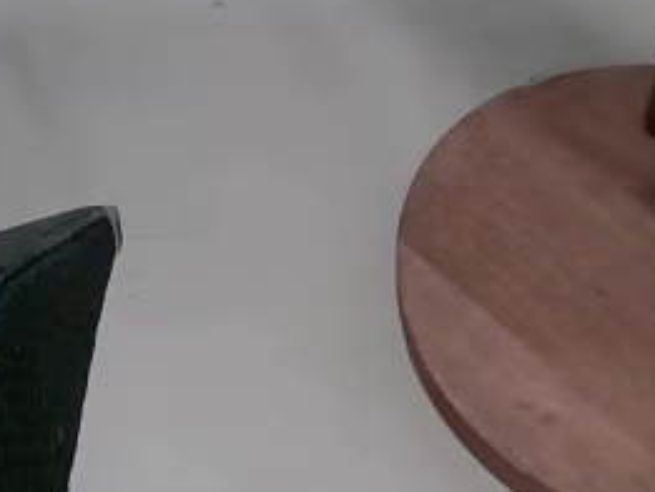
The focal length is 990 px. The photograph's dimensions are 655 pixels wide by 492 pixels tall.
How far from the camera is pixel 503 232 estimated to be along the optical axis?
246 mm

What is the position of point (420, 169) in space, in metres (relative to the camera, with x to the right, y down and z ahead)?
(0.024, -0.020, 0.259)

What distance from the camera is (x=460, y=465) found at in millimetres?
223

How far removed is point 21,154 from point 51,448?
0.716 ft

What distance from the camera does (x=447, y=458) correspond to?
0.737ft

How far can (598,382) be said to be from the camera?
0.723 feet

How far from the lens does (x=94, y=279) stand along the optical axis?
0.10 metres

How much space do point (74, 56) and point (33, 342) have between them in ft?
0.81

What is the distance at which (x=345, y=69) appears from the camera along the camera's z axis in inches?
11.83

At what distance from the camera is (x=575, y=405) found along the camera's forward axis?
21.7cm

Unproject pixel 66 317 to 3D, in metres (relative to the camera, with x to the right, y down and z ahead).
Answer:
(-0.023, 0.006, 0.088)

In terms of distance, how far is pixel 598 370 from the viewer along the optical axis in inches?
8.74

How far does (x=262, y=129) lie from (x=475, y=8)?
0.08m

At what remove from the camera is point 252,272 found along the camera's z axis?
0.849ft

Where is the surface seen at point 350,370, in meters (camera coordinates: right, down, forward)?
(0.006, 0.029, 0.241)
